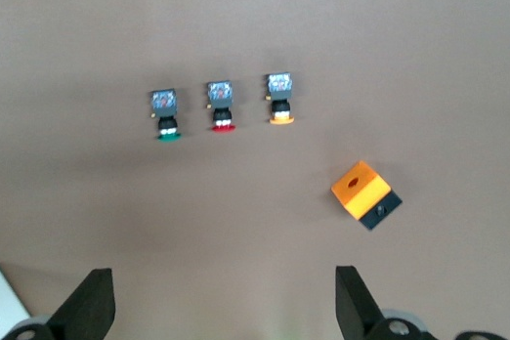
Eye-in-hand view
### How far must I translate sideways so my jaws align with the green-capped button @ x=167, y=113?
left: 10.8 centimetres

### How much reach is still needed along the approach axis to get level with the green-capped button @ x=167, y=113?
41.5 centimetres

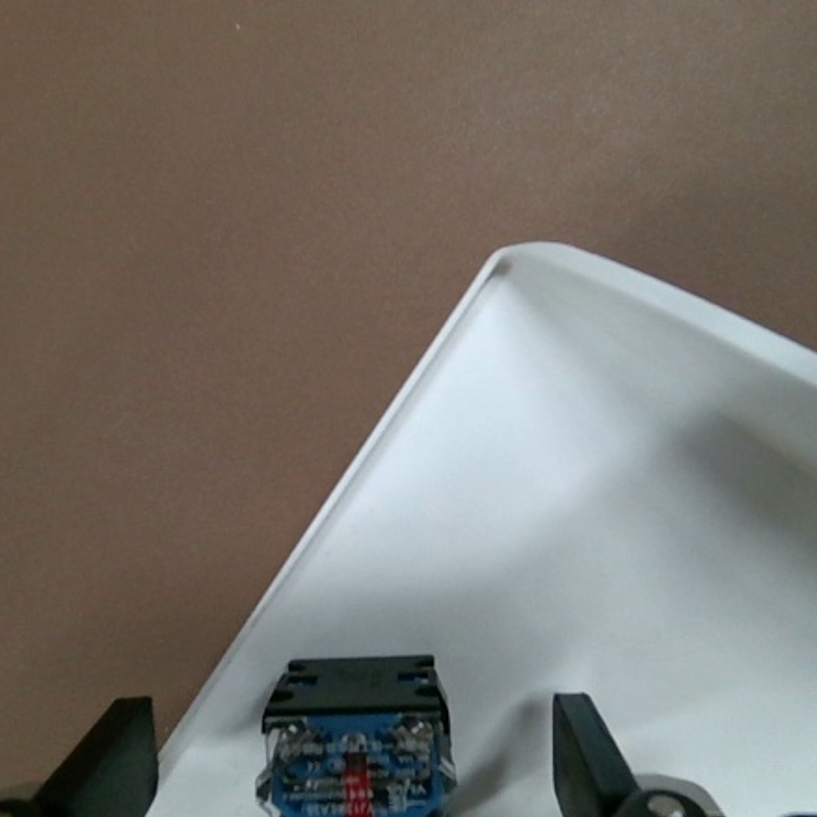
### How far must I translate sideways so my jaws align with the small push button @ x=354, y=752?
right: 0.2 centimetres

